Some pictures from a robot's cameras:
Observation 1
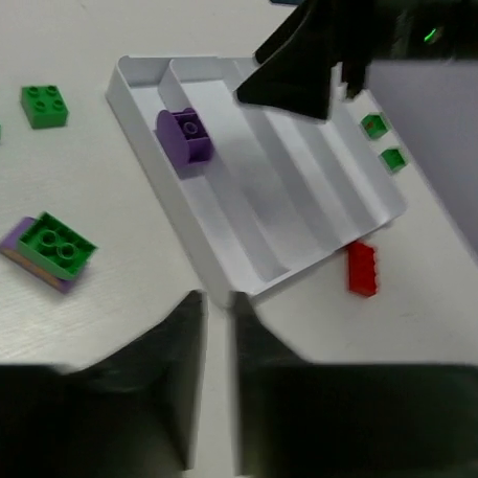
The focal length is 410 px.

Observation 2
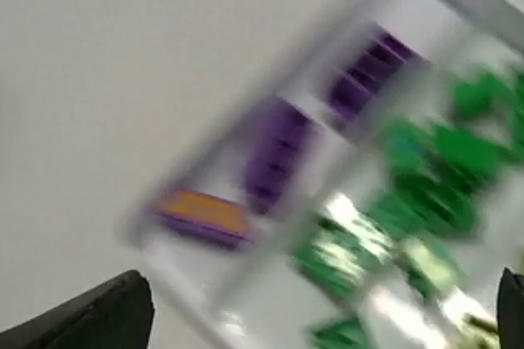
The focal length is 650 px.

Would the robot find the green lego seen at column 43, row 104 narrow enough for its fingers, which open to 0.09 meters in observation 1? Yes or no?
yes
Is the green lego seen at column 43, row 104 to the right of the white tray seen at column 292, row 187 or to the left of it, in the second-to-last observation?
left
